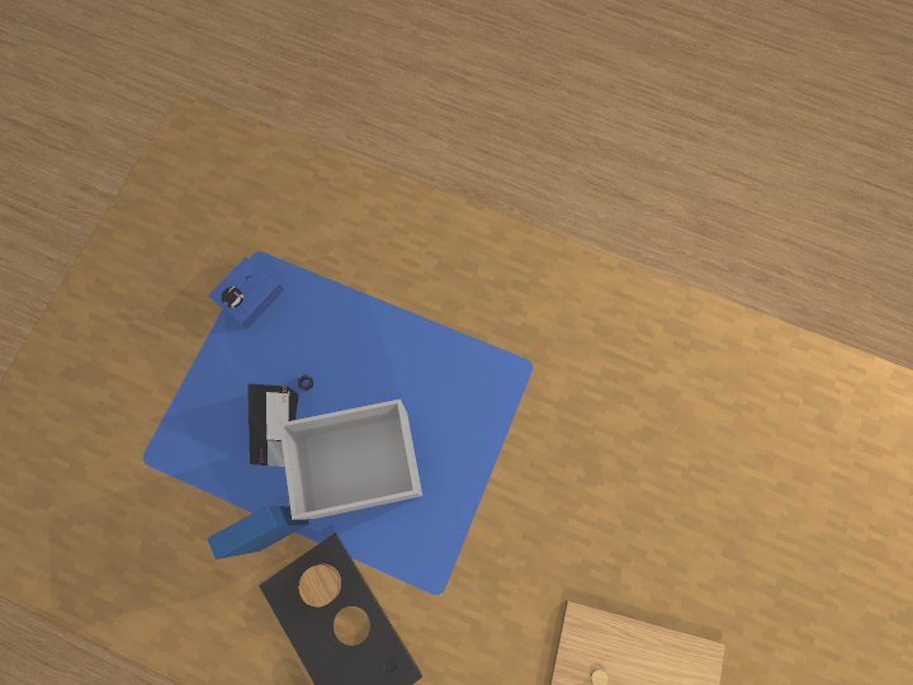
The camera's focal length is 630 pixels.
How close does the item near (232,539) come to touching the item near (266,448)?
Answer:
58 millimeters
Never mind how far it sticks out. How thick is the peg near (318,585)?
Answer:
50 millimeters
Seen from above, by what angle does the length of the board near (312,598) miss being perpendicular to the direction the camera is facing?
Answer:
56 degrees
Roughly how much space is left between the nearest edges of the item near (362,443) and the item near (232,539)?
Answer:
8 millimeters
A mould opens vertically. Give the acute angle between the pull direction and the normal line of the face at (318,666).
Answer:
0 degrees
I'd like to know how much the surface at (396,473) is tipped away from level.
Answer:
0 degrees
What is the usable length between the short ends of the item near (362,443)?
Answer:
141 millimeters
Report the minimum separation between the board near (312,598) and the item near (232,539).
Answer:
30 millimeters
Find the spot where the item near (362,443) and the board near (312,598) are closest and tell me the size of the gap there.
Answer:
24 millimeters
